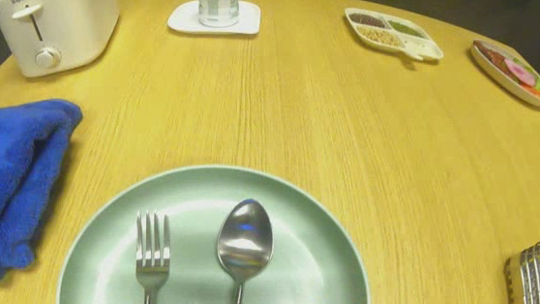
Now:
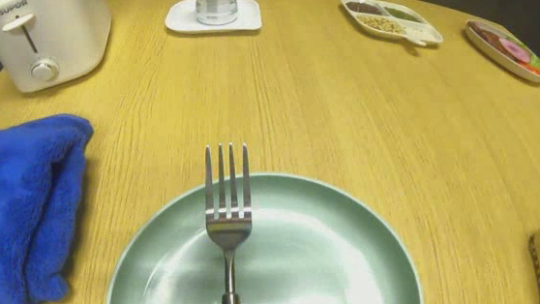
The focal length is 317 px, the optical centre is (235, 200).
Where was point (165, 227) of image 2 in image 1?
[129, 209]
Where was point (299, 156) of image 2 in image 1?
[271, 156]
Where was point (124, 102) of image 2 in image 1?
[116, 92]
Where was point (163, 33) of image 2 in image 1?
[164, 31]
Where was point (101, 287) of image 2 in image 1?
[62, 259]
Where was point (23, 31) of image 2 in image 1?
[31, 20]
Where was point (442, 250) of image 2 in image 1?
[405, 261]
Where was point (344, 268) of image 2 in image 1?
[298, 270]
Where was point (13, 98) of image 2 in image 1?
[17, 81]
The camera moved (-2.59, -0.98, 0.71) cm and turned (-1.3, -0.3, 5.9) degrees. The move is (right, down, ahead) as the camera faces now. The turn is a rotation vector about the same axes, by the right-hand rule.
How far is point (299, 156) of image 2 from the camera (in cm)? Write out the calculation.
Same point in image 1: (271, 156)
Lens distortion: too large to triangulate
Depth ≈ 25.3 cm
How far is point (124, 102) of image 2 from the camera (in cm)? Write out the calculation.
Same point in image 1: (116, 92)
Lens distortion: too large to triangulate
Depth ≈ 28.8 cm
